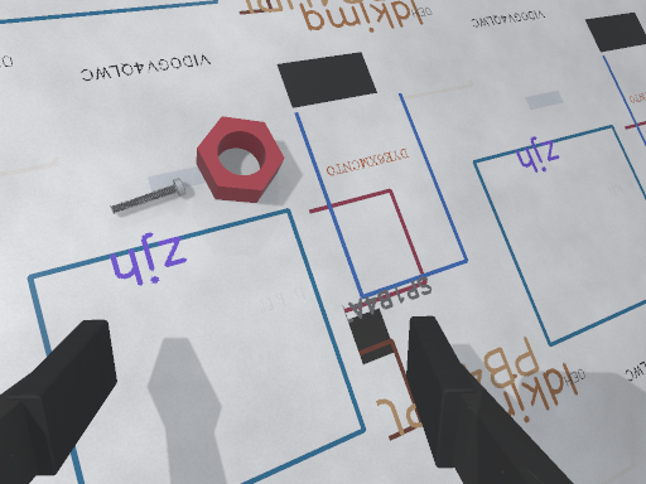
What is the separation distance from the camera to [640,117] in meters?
0.299

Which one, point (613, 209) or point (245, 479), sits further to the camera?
point (613, 209)

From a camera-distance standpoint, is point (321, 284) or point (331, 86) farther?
point (331, 86)

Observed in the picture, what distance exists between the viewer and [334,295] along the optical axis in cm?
21.3

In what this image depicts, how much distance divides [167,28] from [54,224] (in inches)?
4.19

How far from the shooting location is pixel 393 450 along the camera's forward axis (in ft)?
0.667

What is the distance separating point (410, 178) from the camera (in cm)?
24.0

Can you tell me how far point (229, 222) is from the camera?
0.208 meters

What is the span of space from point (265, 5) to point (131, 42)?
2.77 inches

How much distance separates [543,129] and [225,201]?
19.0cm

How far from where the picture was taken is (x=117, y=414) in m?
0.178

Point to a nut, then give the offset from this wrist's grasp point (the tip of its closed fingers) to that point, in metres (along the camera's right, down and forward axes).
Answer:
(245,140), offset (-0.015, -0.081, 0.055)

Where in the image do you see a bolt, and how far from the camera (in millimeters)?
(157, 194), 197 millimeters

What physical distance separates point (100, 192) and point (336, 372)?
12.6 centimetres

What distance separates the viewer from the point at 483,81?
0.886ft

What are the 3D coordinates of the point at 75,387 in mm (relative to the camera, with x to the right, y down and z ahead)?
(-68, 40, 129)

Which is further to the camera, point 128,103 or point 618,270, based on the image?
point 618,270

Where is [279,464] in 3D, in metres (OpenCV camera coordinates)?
(-0.018, 0.090, 0.189)

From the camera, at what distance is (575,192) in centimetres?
26.9
